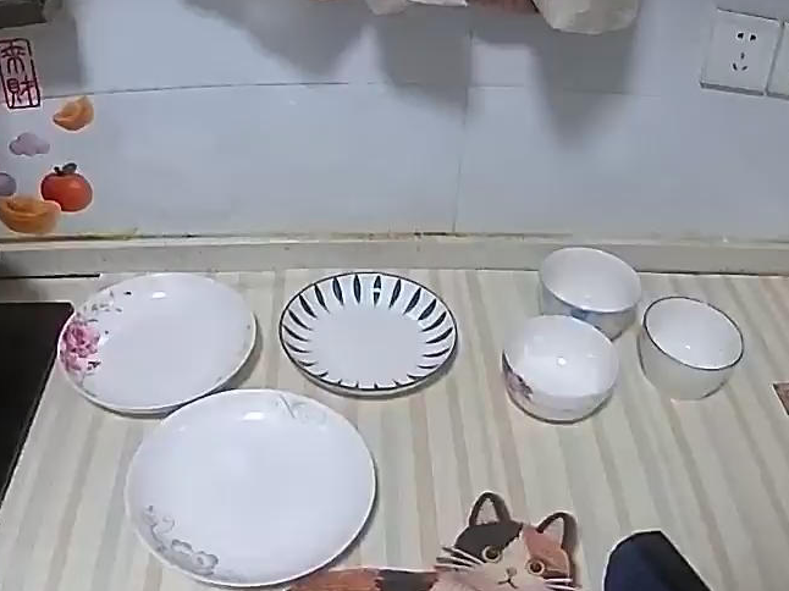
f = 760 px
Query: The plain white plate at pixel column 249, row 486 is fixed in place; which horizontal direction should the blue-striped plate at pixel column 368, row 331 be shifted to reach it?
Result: Left.
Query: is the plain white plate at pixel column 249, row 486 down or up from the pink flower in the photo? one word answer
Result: Down.
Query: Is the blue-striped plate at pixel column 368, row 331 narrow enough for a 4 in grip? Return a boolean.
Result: False
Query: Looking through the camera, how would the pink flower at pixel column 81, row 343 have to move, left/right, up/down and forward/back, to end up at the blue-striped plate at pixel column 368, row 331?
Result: Right 12.0 in / up 0.5 in / forward 0.6 in.
